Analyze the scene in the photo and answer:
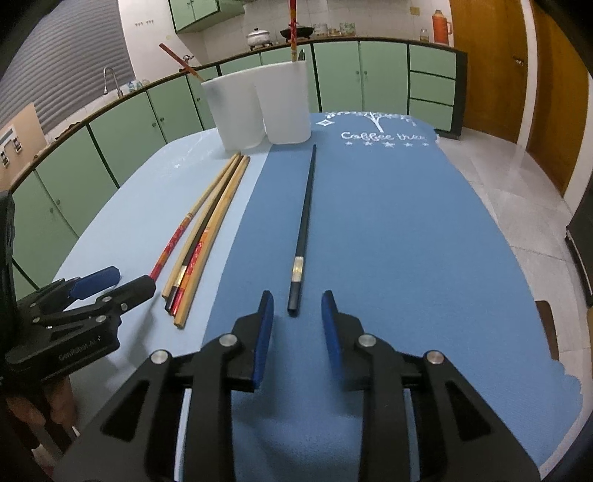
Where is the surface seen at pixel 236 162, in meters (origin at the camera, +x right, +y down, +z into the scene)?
(-0.084, -0.109, 0.291)

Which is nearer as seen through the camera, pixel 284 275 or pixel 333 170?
pixel 284 275

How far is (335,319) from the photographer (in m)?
0.094

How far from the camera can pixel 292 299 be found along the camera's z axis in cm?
13.6

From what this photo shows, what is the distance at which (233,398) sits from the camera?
3.99 inches

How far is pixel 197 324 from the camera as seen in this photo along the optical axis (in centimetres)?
13.6

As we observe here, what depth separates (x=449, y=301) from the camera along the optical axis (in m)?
0.121

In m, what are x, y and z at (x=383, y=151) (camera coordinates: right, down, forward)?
(0.110, -0.118, 0.262)

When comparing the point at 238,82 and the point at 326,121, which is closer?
the point at 238,82

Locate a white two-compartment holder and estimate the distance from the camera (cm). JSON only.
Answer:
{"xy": [259, 108], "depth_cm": 28.0}

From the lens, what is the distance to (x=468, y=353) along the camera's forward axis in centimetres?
9.5

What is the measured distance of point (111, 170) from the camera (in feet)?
3.378

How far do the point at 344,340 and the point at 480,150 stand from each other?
202.3 cm

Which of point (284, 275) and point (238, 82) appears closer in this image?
point (284, 275)

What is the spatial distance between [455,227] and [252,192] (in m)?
0.202

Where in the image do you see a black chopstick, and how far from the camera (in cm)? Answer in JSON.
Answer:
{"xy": [305, 207], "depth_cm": 19.8}

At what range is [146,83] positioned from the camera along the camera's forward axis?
137.0 cm

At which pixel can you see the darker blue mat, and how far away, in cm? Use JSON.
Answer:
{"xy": [389, 222], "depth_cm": 17.6}

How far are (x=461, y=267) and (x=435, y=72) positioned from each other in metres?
1.791

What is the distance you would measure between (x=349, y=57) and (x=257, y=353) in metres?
1.888
